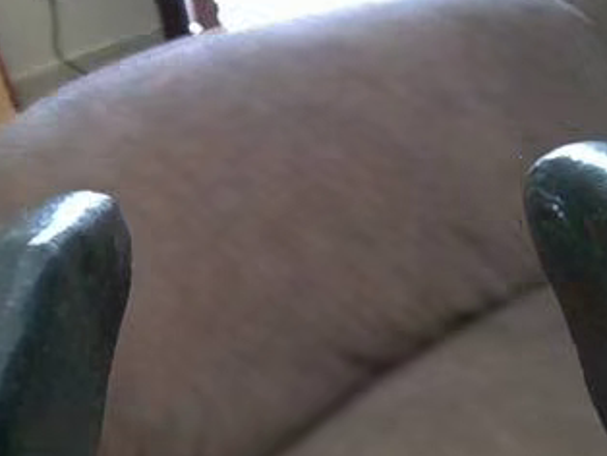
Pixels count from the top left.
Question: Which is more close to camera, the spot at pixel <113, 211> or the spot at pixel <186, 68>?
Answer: The spot at pixel <113, 211>

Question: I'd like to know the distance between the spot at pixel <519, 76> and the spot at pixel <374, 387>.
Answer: 22.6 cm

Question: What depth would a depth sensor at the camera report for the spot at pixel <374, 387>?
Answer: 43.7 cm

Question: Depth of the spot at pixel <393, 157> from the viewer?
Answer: 45.5 cm

